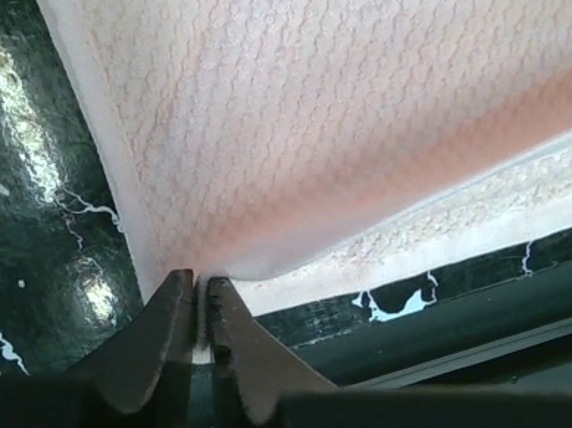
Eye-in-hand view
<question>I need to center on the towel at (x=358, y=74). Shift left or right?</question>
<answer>Right</answer>
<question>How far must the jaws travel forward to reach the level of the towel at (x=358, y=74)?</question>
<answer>1.9 in</answer>
